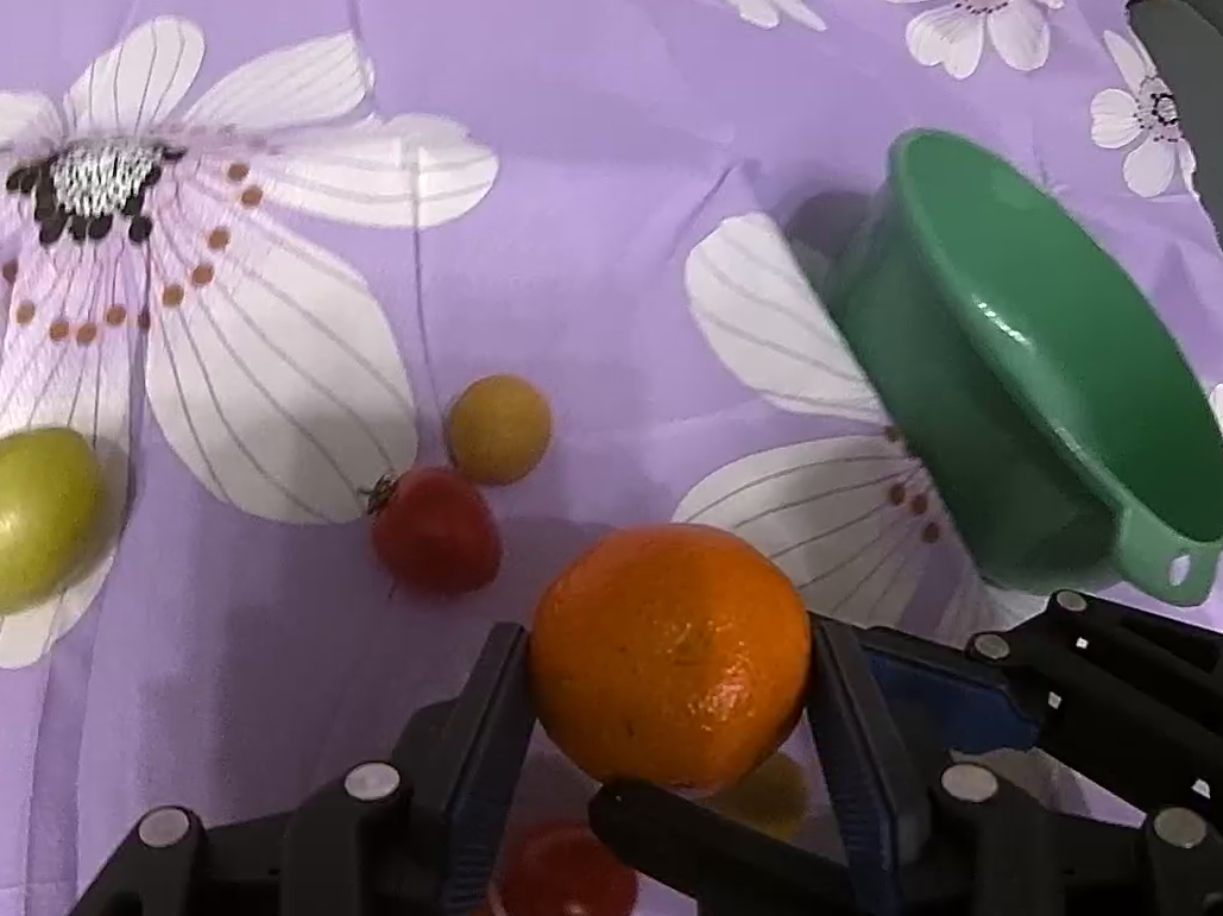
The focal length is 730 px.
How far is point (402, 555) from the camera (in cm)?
15.0
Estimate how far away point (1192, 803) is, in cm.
9.9
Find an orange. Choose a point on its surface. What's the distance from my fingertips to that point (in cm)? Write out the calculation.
Where the fingertips would meet: pixel (679, 650), depth ≈ 13.1 cm
Orange: pixel (674, 636), depth ≈ 10.4 cm
Forward = object depth - fingertip depth = 10.4 - 13.1 = -2.7 cm
Right of the fingertips ≈ -0.1 cm
Down from the fingertips ≈ -0.9 cm
Distance = sqrt(forward^2 + right^2 + down^2) = sqrt((-2.7)^2 + (-0.1)^2 + (-0.9)^2) = 2.8 cm
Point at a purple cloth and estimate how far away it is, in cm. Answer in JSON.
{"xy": [212, 77], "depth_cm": 20.2}
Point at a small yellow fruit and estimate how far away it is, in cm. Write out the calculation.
Pixel: (502, 416)
Edge pixels: (498, 374), (498, 485)
Apparent span = 485 - 374 = 111 px
True span ≈ 2.8 cm
Depth = focal length * true span / apparent span = 730 * 2.8 / 111 = 18.4 cm
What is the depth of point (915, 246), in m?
0.204
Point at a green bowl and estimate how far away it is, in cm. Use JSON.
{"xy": [1090, 501], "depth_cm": 18.6}
